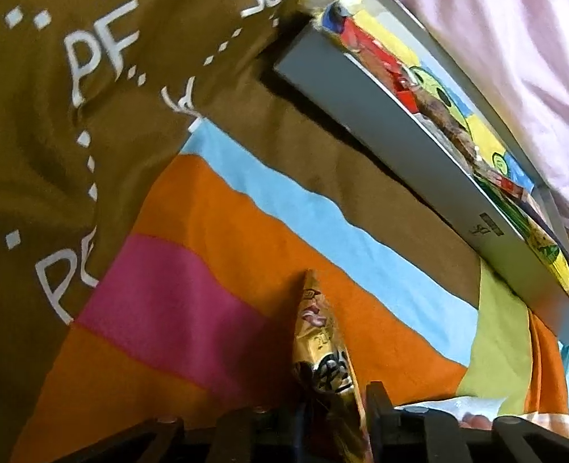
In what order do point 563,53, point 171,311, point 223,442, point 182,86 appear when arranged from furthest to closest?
1. point 563,53
2. point 182,86
3. point 171,311
4. point 223,442

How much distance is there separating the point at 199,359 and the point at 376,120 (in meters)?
0.167

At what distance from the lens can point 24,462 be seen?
0.080 meters

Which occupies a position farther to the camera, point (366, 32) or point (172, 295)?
point (366, 32)

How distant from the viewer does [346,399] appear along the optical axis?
0.391ft

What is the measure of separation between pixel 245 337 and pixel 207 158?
7.6 cm

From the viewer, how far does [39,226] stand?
0.347 ft

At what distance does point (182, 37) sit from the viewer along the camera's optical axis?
156 mm

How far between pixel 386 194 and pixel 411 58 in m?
0.243

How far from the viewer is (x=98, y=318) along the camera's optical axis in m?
0.124

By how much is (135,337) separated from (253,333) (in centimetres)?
4.3

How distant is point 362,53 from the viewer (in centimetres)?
29.0

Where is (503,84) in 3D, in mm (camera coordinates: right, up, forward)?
(236, 172, 407)

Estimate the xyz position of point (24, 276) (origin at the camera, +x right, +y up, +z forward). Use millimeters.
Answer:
(-72, -10, 101)

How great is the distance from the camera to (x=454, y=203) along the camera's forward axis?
25.6 centimetres

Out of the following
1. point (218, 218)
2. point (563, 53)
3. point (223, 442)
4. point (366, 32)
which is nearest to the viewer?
point (223, 442)

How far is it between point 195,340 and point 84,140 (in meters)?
0.075

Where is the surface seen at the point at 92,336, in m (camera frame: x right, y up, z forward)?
(-0.060, -0.030, 0.119)

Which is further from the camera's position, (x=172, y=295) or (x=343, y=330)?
(x=343, y=330)

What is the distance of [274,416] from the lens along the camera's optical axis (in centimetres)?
10.2

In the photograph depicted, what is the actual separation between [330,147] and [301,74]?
48 mm

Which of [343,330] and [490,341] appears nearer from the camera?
[343,330]

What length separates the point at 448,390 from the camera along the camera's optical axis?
0.215 m
